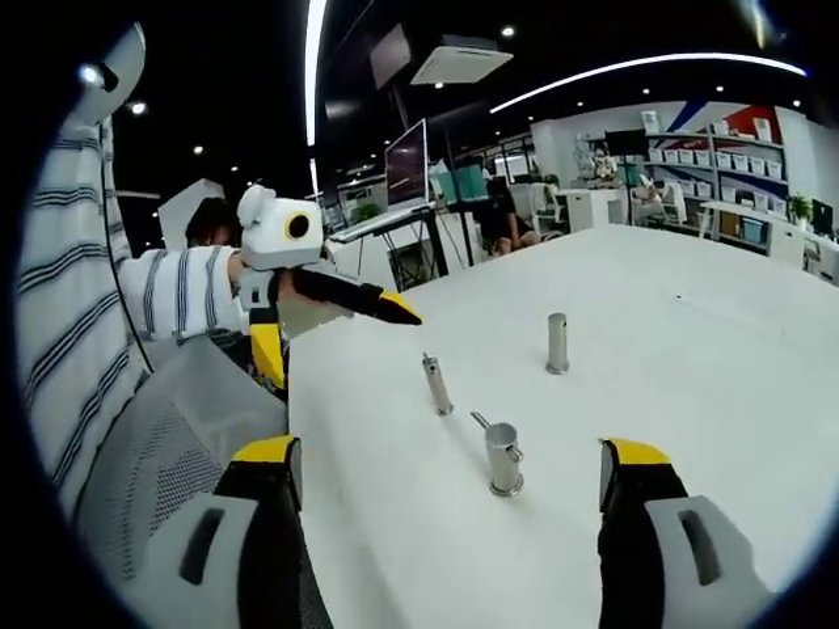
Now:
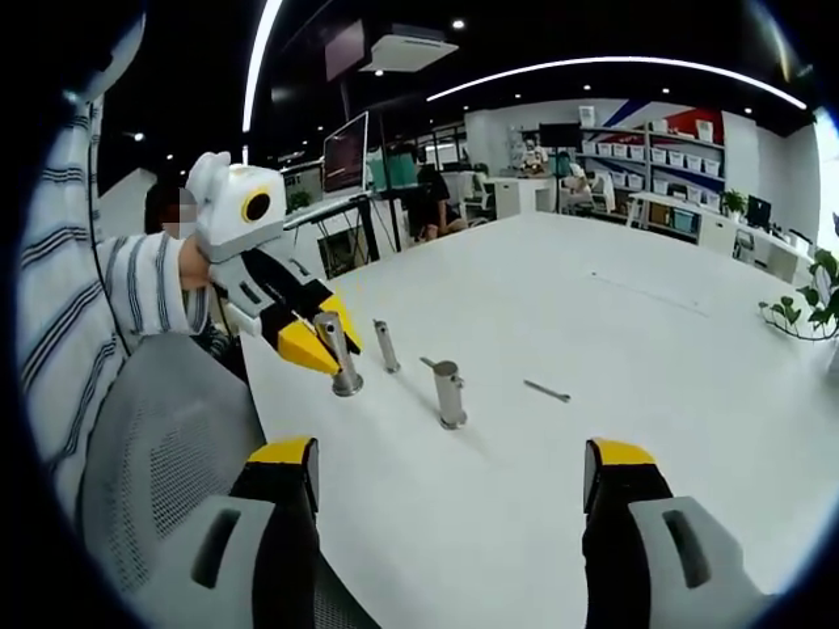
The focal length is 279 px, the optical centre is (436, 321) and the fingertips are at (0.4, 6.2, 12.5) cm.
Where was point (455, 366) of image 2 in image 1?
[513, 430]
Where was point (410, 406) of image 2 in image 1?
[459, 460]
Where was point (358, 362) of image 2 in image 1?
[406, 397]
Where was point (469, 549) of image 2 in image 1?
out of view
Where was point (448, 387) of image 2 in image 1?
[503, 455]
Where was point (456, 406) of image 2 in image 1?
[510, 473]
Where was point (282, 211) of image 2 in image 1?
[320, 232]
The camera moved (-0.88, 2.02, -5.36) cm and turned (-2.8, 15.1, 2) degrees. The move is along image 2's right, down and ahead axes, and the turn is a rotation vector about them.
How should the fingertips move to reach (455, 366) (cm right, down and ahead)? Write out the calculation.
Same point in image 1: (513, 430)
Lens distortion: too large to triangulate
Estimated depth ≈ 21.4 cm
Right of the camera = (x - centre x) × depth / focal length = (455 - 436) × 21.4 / 279 = 1.5 cm
Down from the camera = (y - centre y) × depth / focal length = (366 - 321) × 21.4 / 279 = 3.5 cm
Offset = (right, down, depth) - fingertips = (1.5, 3.5, 21.4) - (0.4, 6.2, 12.5) = (1.1, -2.7, 8.9) cm
Between the fingers? no
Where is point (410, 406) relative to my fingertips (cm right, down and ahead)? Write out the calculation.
Same point in image 1: (459, 460)
Lens distortion: too large to triangulate
Estimated depth ≈ 26.9 cm
Right of the camera ≈ -2.5 cm
Down from the camera ≈ 8.5 cm
Offset = (right, down, depth) - fingertips = (-2.5, 8.5, 26.9) - (0.4, 6.2, 12.5) = (-2.9, 2.3, 14.4) cm
Between the fingers? no
